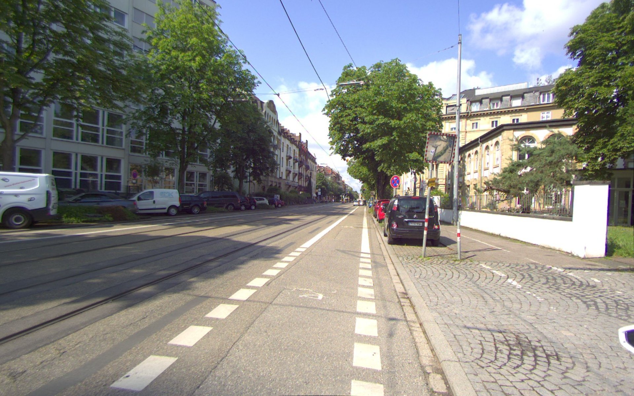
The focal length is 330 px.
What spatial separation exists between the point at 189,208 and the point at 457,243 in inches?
669

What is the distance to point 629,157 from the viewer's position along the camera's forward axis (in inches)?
930

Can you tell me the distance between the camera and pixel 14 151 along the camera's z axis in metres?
13.6

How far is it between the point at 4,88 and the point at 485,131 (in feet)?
115

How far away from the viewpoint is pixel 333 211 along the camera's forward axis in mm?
23345

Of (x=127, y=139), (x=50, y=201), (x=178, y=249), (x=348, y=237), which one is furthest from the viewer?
(x=127, y=139)

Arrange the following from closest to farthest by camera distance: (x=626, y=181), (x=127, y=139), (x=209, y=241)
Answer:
(x=209, y=241), (x=626, y=181), (x=127, y=139)

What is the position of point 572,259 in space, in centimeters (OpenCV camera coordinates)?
(595, 133, 764)

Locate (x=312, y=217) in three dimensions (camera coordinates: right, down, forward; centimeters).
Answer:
(-37, 89, 1715)

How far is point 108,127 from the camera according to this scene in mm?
27322

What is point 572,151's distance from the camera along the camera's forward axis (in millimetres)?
22252

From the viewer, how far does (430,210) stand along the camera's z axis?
8.64m

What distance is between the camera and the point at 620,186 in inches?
938

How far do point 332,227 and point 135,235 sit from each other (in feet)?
22.4

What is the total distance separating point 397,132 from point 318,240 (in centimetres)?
1098

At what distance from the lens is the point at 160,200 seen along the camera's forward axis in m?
20.5

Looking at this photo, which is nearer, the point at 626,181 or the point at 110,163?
the point at 626,181

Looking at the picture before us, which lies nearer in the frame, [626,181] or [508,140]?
[626,181]

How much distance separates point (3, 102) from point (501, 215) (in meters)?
21.1

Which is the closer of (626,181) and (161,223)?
(161,223)

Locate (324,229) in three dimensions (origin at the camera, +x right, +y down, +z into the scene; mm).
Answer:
(184, 1044, 12311)

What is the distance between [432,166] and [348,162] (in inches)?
724

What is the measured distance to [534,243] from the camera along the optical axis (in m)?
9.76
